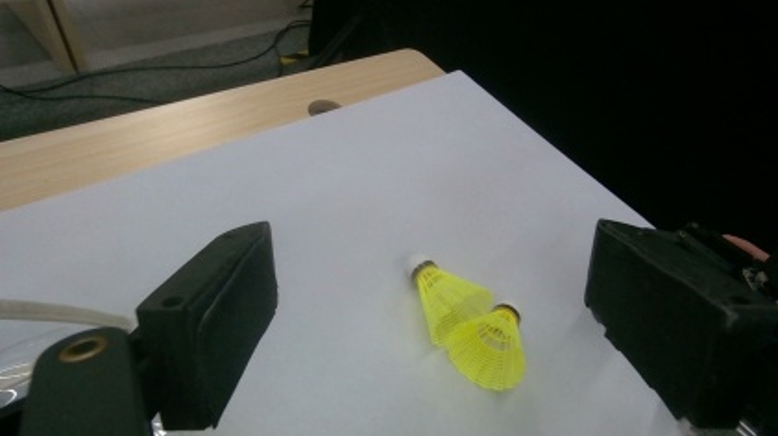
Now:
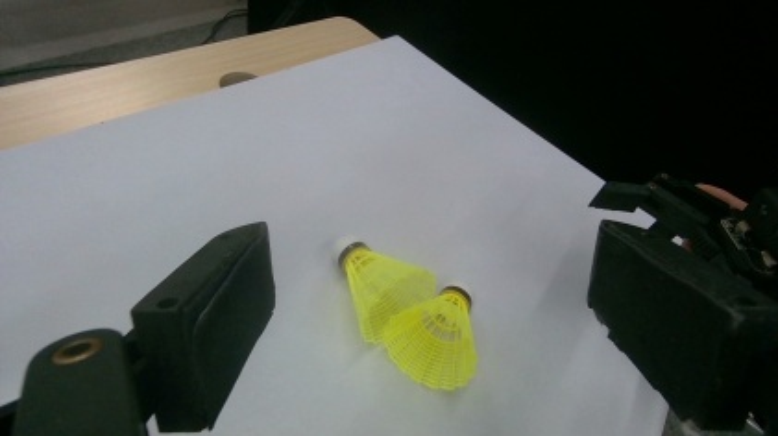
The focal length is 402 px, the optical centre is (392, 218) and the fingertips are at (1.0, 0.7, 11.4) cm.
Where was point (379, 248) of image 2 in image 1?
[445, 267]
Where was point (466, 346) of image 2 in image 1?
[514, 355]
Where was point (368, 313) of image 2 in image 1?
[439, 321]
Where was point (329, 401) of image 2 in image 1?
[401, 389]
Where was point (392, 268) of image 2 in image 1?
[458, 285]
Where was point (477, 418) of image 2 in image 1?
[520, 416]
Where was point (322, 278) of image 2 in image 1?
[396, 288]
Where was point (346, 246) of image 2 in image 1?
[419, 263]
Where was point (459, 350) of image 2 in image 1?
[508, 358]
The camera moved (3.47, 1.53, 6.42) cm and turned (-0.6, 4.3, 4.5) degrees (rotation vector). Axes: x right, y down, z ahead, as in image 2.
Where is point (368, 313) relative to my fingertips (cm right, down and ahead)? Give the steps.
In image 1: (439, 321)
Lens distortion: small
Corrected for the turn = (439, 321) rotated by (0.6, -4.3, -4.5) degrees = (416, 313)
Parallax in x = 416 − 368 = 48 px
Pixels from centre = 416 − 392 = 24 px
Depth = (focal length × move right − pixels from centre × move ahead) / parallax = (402 × 3.47 − 24 × 6.42) / 48 = (1394.94 − 154.08) / 48 = 1240.86 / 48 = 25.9 cm
Right of the camera = (x − centre x) × depth / focal length = (368 − 392) × 25.9 / 402 = -1.5 cm
Down from the camera = (y − centre y) × depth / focal length = (313 − 218) × 25.9 / 402 = 6.1 cm
From the fingertips = (right, down, depth) − fingertips = (-1.5, 6.1, 25.9) − (1.0, 0.7, 11.4) = (-2.5, 5.4, 14.5) cm
If I closed now, would that point be between the fingertips? no
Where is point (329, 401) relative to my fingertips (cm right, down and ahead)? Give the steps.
In image 1: (401, 389)
Lens distortion: small
Corrected for the turn = (401, 389) rotated by (0.6, -4.3, -4.5) degrees = (384, 384)
Parallax in x = 384 − 329 = 55 px
Pixels from centre = 384 − 392 = -8 px
Depth = (focal length × move right − pixels from centre × move ahead) / parallax = (402 × 3.47 − (-8) × 6.42) / 55 = (1394.94 − (-51.36)) / 55 = 1446.3 / 55 = 26.3 cm
Right of the camera = (x − centre x) × depth / focal length = (329 − 392) × 26.3 / 402 = -4.1 cm
Down from the camera = (y − centre y) × depth / focal length = (401 − 218) × 26.3 / 402 = 12.0 cm
From the fingertips = (right, down, depth) − fingertips = (-4.1, 12.0, 26.3) − (1.0, 0.7, 11.4) = (-5.1, 11.3, 14.9) cm
If I closed now, would that point be between the fingertips? no
